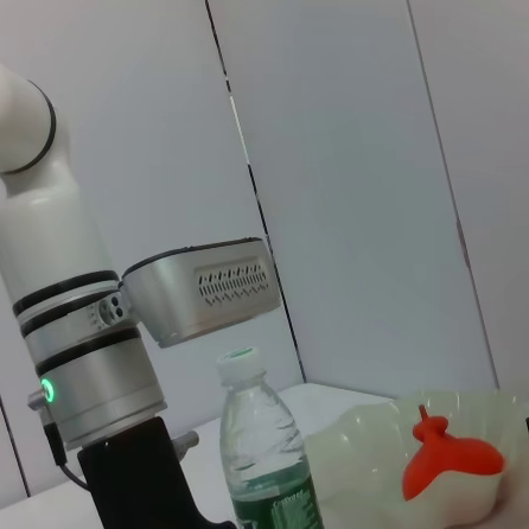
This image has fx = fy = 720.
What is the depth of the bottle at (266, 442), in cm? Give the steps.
Actual span ≈ 5.8 cm
Endpoints: (221, 453), (300, 434)
Apparent span = √((300 − 221)² + (453 − 434)²) = 81 px
Distance from the camera = focal length × actual span ÷ apparent span = 720 × 5.8 ÷ 81 = 51.6 cm
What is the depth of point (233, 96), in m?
1.05
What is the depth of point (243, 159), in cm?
105.7
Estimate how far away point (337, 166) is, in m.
0.88
